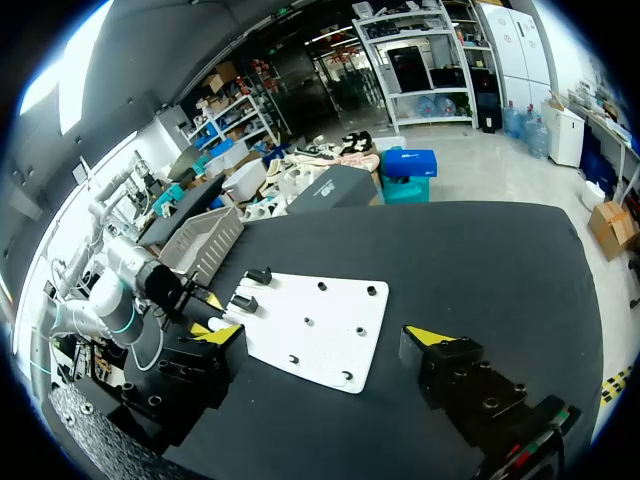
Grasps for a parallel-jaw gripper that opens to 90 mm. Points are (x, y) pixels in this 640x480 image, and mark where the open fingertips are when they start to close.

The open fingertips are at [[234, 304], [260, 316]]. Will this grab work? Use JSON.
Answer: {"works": false, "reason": "blocked"}

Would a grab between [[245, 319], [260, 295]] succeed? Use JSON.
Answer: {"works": true}

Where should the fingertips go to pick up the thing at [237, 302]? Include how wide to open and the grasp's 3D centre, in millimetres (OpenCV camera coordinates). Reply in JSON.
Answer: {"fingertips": [[245, 318], [257, 297]], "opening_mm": 45, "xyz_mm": [-130, 100, 351]}

